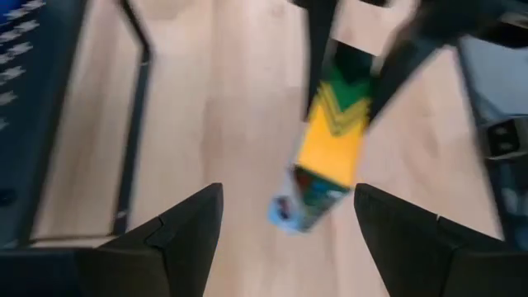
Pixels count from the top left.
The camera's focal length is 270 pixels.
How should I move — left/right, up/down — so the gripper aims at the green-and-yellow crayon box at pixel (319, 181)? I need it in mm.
right: 12 mm / up: 5 mm
